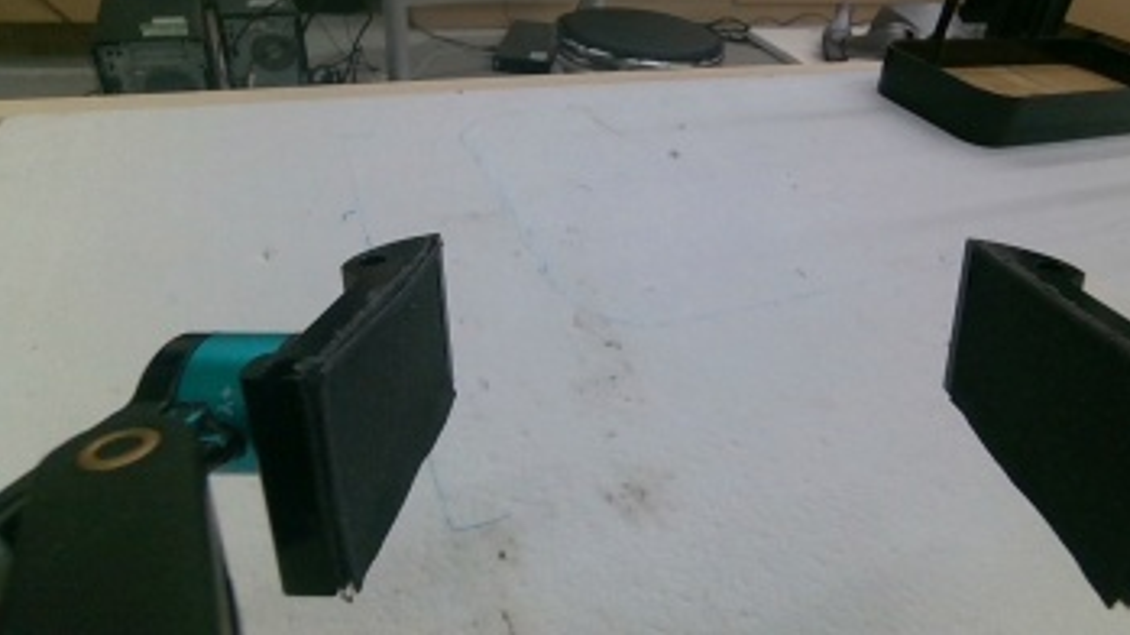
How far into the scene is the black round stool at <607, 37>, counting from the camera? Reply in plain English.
Along the camera's viewing axis, the black round stool at <607, 37> is 1226 millimeters out.
